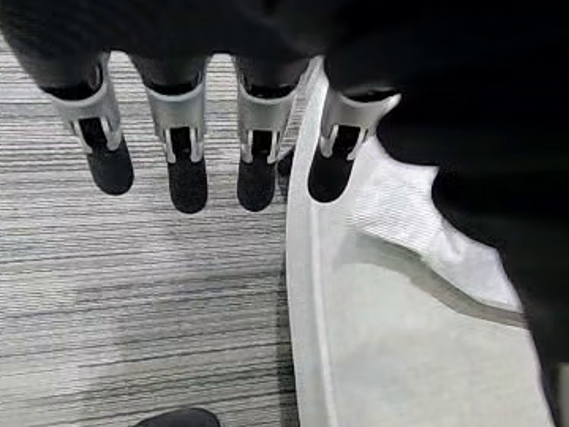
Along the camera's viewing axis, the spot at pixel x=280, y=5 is 2.5 inches out.
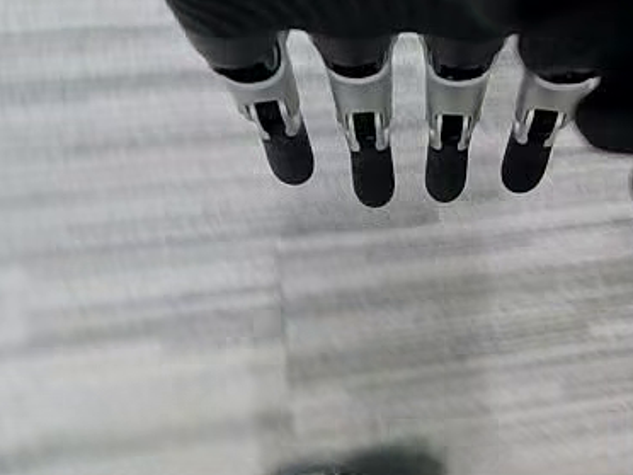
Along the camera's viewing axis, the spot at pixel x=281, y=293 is 22.0 inches out.
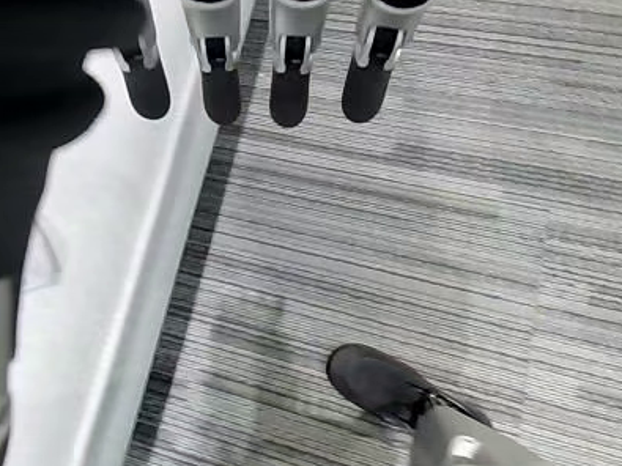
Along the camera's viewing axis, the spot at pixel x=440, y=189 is 24.1 inches out.
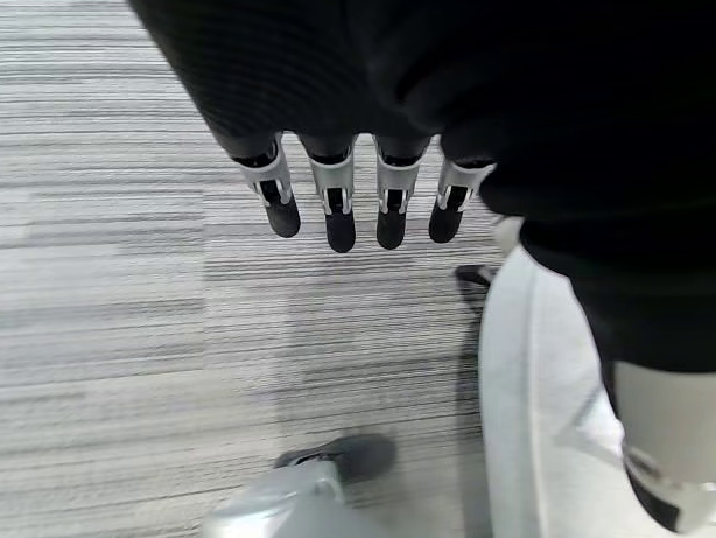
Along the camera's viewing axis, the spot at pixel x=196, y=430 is 19.9 inches out.
